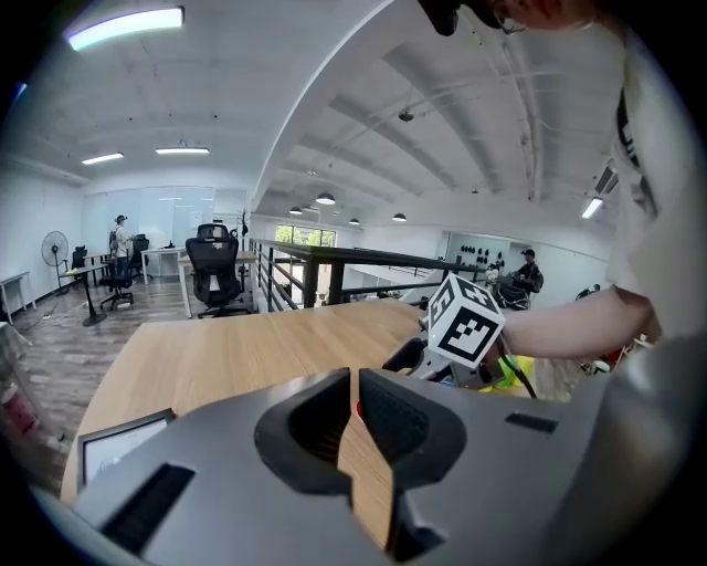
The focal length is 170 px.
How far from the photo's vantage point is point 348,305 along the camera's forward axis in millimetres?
814

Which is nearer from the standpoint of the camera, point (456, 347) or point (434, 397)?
point (434, 397)

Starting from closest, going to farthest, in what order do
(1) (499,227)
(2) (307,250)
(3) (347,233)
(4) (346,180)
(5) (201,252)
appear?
1. (2) (307,250)
2. (5) (201,252)
3. (1) (499,227)
4. (4) (346,180)
5. (3) (347,233)

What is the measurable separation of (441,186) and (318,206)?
4853 millimetres

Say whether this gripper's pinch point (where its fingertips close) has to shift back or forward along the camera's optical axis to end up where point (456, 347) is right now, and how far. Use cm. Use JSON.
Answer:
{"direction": "forward", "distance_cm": 4.4}

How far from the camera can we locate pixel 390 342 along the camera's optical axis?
52.6cm

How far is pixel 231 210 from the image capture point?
3957mm

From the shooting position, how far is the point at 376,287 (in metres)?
1.133

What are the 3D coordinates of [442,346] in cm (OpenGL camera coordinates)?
(9.7, -6.3, -15.9)

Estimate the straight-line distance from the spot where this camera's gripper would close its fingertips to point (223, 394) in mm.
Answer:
320

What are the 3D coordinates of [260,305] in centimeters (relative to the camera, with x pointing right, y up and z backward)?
(-132.4, -26.9, -225.2)

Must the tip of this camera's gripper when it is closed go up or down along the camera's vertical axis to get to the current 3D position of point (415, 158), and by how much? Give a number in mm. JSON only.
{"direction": "up", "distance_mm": 3403}

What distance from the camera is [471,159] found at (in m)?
2.990

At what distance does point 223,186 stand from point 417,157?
207.72 inches

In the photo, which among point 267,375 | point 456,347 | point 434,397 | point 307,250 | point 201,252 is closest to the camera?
point 434,397

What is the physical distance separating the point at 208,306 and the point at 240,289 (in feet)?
1.342

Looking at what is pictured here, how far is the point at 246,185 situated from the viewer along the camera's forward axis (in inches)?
152.99

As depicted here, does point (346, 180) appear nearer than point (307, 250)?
No

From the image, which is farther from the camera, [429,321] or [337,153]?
[337,153]

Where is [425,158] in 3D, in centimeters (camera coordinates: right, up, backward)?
(203.1, 349.9, -364.3)

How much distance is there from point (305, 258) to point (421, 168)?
5257mm

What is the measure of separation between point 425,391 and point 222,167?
562.5 centimetres

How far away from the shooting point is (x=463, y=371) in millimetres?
161

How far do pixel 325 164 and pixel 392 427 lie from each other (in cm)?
578.3

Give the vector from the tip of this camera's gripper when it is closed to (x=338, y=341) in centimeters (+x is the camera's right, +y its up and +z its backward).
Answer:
(-4.6, -11.2, -38.8)

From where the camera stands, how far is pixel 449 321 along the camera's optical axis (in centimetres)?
15.4

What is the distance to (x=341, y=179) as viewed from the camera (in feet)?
17.305
